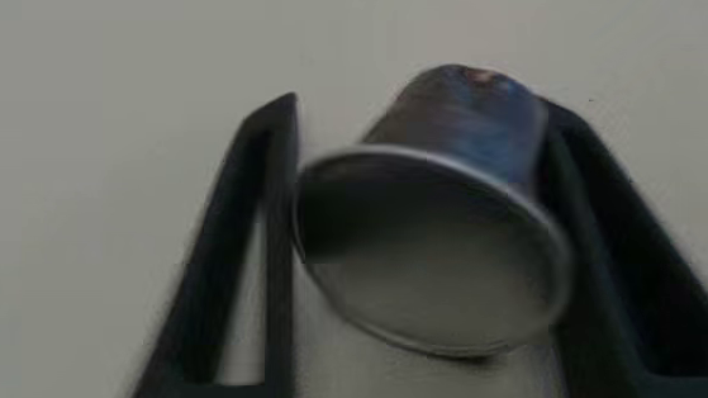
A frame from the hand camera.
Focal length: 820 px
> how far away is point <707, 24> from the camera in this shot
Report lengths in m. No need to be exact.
0.15 meters
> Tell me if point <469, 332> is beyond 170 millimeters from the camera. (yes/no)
No
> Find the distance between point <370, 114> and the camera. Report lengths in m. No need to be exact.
0.14 meters
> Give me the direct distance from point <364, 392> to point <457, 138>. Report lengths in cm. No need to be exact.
4 centimeters
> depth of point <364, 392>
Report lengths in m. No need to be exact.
0.12 meters
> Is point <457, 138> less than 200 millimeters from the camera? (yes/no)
Yes
